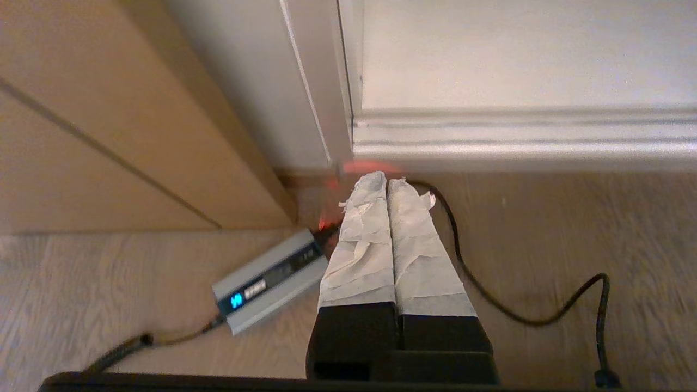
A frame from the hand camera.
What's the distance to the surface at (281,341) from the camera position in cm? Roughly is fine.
68 cm
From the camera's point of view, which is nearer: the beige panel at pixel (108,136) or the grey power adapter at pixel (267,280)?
the beige panel
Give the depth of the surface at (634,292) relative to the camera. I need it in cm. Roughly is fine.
66 cm
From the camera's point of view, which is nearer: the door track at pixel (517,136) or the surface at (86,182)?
the surface at (86,182)
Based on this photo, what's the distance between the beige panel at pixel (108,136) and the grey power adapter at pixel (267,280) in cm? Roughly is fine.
37 cm
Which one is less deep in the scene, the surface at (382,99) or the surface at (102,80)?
the surface at (102,80)
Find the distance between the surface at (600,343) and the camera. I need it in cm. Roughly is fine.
62 cm
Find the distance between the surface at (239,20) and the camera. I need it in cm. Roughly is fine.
39 cm
